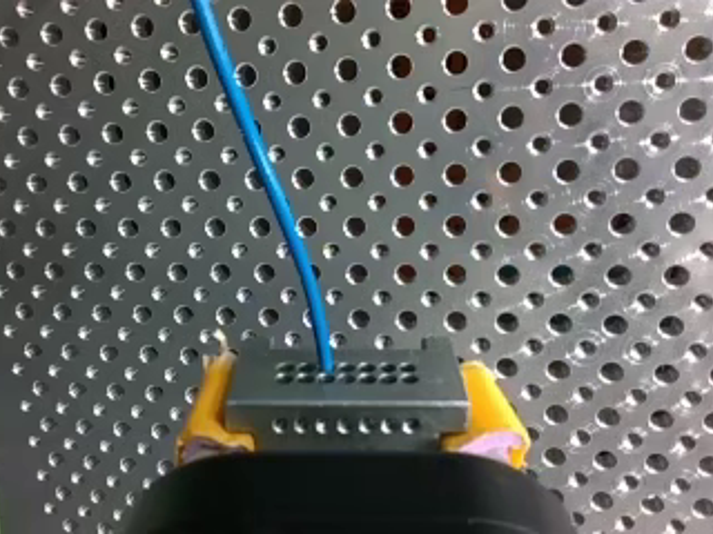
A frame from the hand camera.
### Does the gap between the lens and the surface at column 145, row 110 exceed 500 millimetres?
no

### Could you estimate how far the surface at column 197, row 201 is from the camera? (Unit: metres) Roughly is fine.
Close to 0.28 metres.

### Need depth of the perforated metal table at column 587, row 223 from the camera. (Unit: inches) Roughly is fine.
I'd estimate 10 inches.

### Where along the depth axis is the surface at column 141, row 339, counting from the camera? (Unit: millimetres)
306 millimetres from the camera.

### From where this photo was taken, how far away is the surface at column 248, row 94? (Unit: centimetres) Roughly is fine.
Around 26 centimetres.

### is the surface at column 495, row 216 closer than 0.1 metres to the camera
no

